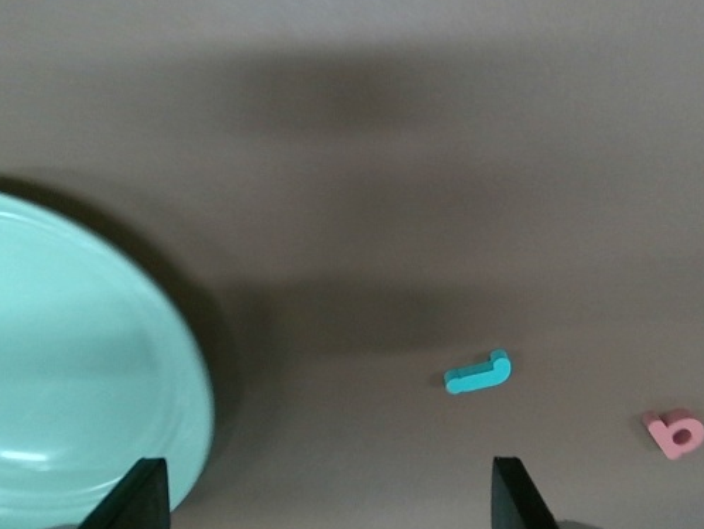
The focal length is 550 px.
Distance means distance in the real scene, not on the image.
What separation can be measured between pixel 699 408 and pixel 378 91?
24.1cm

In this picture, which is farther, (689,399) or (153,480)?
(689,399)

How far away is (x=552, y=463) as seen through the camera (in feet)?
0.985

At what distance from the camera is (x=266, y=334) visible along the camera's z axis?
0.854 feet

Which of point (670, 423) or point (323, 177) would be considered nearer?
point (323, 177)

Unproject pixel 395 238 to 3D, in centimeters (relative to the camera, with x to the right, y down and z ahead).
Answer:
(1.9, -1.2, 24.4)

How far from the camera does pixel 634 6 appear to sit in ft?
0.682

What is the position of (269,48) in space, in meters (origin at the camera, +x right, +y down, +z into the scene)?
(-0.032, -0.083, 0.211)

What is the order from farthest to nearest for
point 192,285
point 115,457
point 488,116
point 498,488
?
point 115,457 > point 192,285 > point 488,116 > point 498,488

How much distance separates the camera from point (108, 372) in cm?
25.7

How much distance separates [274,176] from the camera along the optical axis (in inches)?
9.08

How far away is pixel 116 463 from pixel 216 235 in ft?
0.437

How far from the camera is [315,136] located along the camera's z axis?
0.225 metres

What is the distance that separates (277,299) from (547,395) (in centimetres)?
14.8

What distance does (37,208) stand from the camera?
20.9cm

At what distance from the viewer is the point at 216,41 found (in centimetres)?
20.9

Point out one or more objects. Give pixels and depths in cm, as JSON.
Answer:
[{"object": "green plate", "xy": [38, 369], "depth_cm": 25.7}]

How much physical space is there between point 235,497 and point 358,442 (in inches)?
3.01
